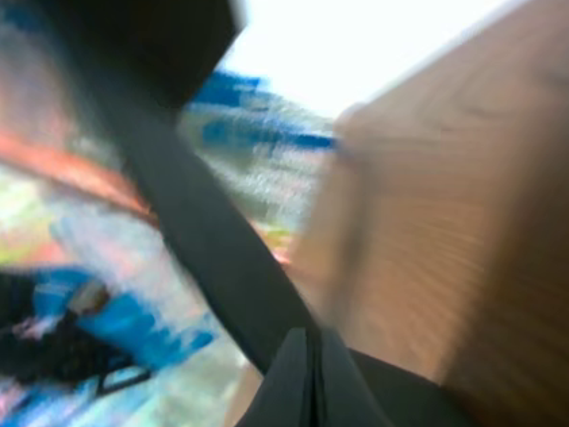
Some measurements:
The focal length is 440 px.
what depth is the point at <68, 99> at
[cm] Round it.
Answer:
98 cm.
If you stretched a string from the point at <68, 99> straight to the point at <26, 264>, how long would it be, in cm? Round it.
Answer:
38 cm.
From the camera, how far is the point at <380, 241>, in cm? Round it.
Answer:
50 cm.
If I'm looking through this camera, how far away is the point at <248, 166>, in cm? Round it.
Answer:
104 cm.
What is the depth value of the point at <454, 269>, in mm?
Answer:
324 mm.
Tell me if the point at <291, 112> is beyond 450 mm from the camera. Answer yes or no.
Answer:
Yes.
